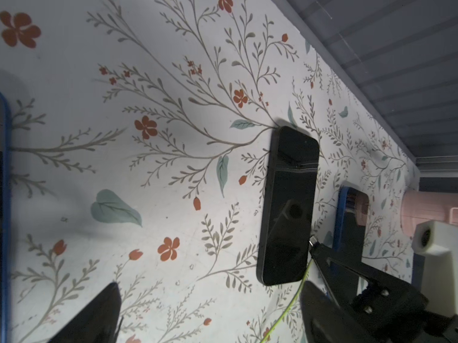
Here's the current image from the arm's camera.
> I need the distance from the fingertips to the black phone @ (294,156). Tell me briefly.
Looks like 165 millimetres.
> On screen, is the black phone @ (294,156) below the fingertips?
No.
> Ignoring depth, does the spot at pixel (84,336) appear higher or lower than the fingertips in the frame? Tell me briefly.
In the frame, the spot at pixel (84,336) appears lower than the fingertips.
